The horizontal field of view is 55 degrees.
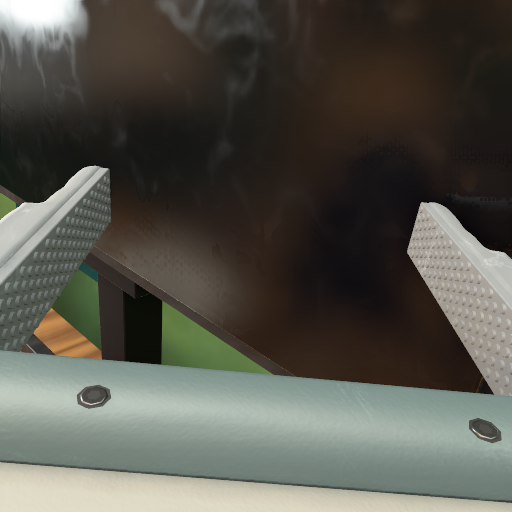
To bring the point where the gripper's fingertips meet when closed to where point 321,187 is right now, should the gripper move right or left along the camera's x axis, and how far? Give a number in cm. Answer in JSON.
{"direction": "right", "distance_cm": 3.0}

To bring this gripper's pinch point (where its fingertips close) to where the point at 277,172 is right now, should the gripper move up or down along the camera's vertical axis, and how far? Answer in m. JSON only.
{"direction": "up", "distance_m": 0.027}

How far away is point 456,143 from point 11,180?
1.560ft

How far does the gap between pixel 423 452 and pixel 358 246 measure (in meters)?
0.183

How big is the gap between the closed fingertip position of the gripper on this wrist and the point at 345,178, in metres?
0.056

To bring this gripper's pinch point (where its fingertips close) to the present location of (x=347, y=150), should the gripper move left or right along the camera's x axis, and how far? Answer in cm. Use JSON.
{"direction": "right", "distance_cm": 4.1}

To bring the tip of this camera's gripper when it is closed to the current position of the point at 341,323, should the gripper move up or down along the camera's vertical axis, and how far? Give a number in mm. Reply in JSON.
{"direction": "down", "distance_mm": 56}

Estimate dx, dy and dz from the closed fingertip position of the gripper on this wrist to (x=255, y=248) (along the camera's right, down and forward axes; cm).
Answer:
(-0.4, 1.4, 9.0)

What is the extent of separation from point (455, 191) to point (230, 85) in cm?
13.9

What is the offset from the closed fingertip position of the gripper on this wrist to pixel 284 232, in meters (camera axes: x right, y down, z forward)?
(0.013, 0.005, 0.071)

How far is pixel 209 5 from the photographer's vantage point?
0.271 metres

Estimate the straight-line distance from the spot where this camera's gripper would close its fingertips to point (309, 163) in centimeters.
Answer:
6.0

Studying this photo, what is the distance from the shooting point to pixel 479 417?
76mm

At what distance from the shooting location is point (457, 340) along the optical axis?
224 millimetres

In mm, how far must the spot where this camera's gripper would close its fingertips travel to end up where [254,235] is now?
88

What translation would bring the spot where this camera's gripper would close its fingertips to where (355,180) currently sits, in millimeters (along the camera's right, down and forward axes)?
(45, -18, 30)

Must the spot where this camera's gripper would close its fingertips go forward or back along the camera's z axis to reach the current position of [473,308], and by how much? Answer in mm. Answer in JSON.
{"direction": "back", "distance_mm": 56}

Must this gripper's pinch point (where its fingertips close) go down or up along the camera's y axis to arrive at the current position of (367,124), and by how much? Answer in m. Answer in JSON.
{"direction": "up", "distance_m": 0.042}

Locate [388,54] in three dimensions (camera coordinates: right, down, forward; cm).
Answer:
(5.7, -8.7, 21.0)

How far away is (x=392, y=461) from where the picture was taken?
0.067 meters
